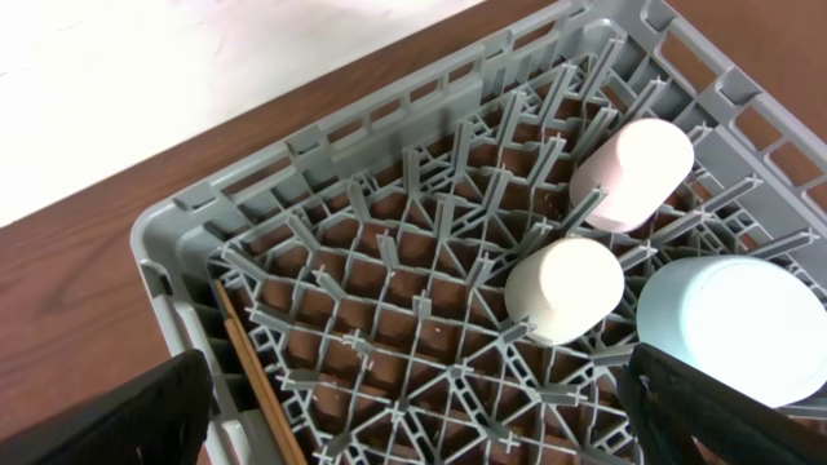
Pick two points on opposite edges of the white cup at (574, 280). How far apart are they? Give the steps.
Physical size ≈ 8.2 cm
Edge pixels: (520, 321), (611, 253)
Size in the image = sqrt((611 - 520)^2 + (321 - 253)^2) = 114 px
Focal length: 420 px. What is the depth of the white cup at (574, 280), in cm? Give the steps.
Depth = focal length * physical size / size in the image = 420 * 8.2 / 114 = 30.2 cm
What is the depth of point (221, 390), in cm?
29.5
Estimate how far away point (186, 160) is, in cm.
44.9
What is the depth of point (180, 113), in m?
0.420
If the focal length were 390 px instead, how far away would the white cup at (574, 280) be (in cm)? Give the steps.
Depth = focal length * physical size / size in the image = 390 * 8.2 / 114 = 28.1 cm
